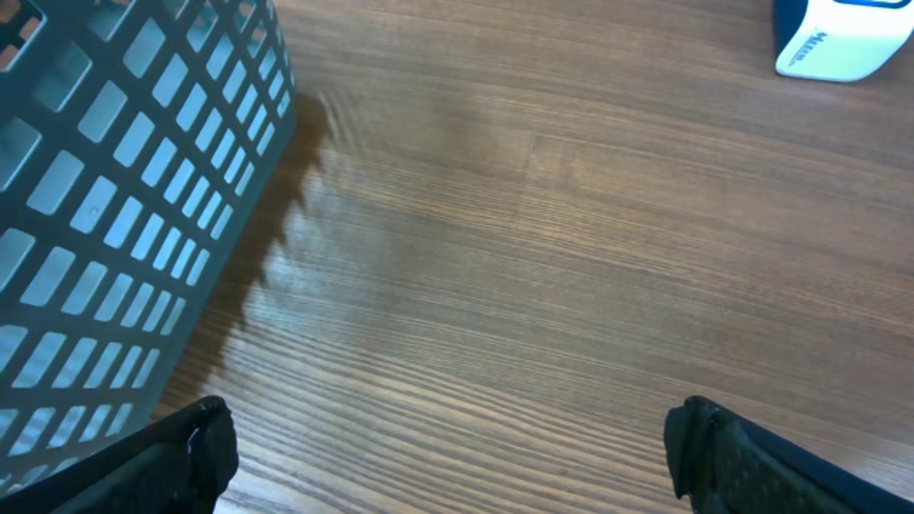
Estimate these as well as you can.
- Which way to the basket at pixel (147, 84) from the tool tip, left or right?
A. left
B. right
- A
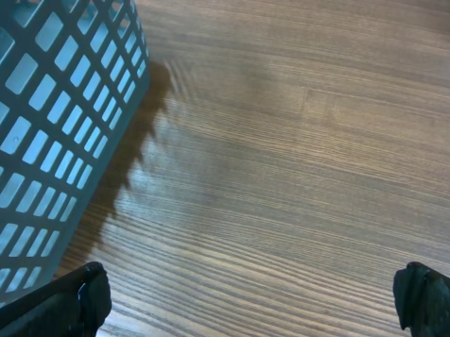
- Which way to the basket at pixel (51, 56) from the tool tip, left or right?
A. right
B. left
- B
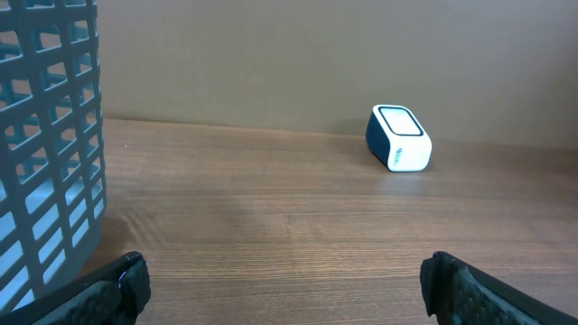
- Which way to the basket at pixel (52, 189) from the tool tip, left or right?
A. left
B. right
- A
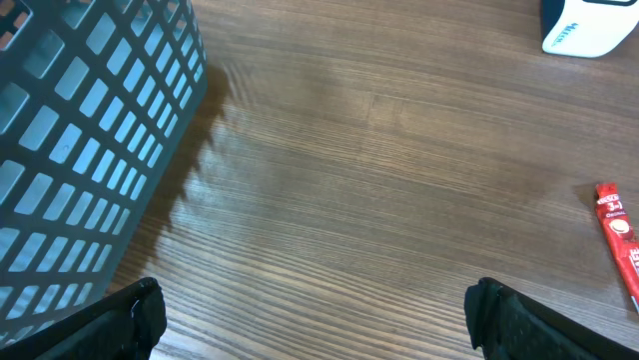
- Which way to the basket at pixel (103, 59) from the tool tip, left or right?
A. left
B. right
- A
